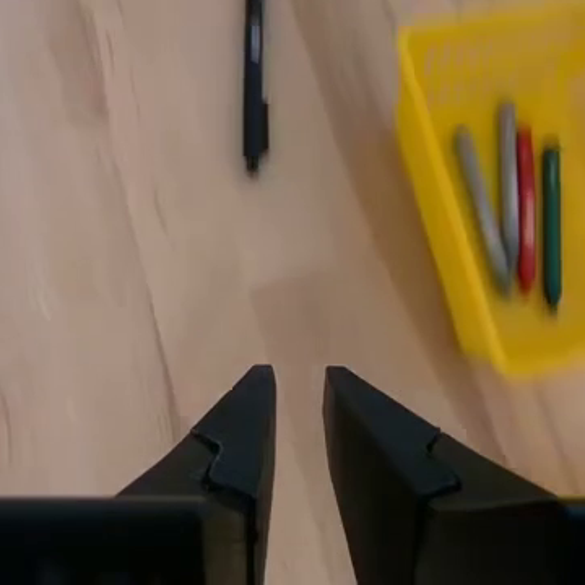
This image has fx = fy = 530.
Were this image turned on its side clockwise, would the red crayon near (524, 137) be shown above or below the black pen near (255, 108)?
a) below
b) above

a) below

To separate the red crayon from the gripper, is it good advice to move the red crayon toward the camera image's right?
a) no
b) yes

b) yes

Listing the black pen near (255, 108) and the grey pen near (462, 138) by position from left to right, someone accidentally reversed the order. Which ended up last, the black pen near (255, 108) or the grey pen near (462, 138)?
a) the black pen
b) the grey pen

a) the black pen

